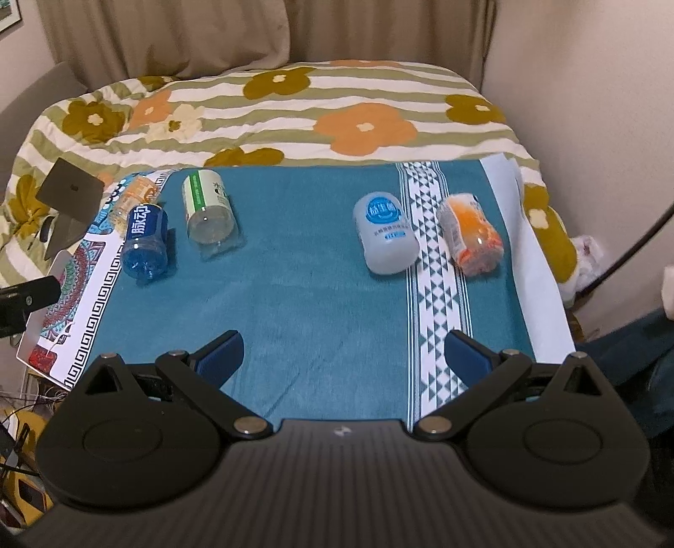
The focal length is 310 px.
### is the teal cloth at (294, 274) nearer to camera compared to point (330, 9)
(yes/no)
yes

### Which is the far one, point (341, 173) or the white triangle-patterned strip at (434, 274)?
point (341, 173)

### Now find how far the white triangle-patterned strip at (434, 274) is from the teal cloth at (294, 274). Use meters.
about 0.16 meters

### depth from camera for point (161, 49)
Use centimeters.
about 112 centimeters

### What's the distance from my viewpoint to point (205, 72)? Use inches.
about 50 inches

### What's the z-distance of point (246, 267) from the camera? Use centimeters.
about 37 centimeters

